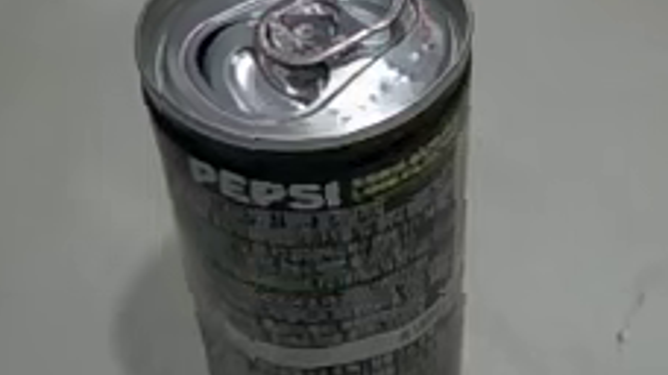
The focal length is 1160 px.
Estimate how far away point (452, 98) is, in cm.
17.3
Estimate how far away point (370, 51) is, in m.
0.17
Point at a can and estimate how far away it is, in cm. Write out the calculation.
Position in the image: (309, 250)
Edges: (171, 208), (464, 208)
Apparent size = 464 - 171 = 293 px
Physical size ≈ 4.8 cm
Depth = focal length * physical size / apparent size = 1160 * 4.8 / 293 = 19.0 cm
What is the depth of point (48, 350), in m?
0.25
